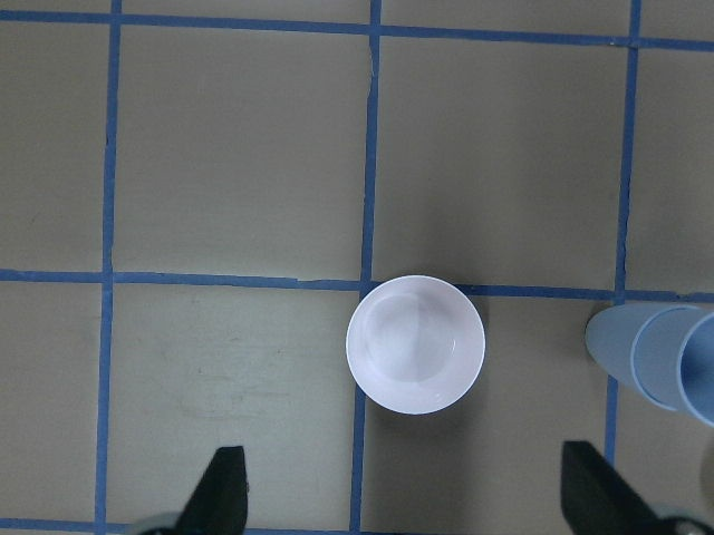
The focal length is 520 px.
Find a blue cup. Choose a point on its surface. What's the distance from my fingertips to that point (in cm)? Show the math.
Where the fingertips would meet: at (400, 454), depth ≈ 16.0 cm
Blue cup: at (675, 348), depth ≈ 34.2 cm
Ahead = object depth - fingertip depth = 34.2 - 16.0 = 18.2 cm
Right of the fingertips ≈ 19.7 cm
Down from the fingertips ≈ -0.5 cm
Distance = √(ahead² + right² + down²) = √(18.2² + 19.7² + (-0.5)²) = 26.8 cm
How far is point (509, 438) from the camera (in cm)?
49.0
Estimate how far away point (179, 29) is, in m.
0.476
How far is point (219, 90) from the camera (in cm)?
47.8
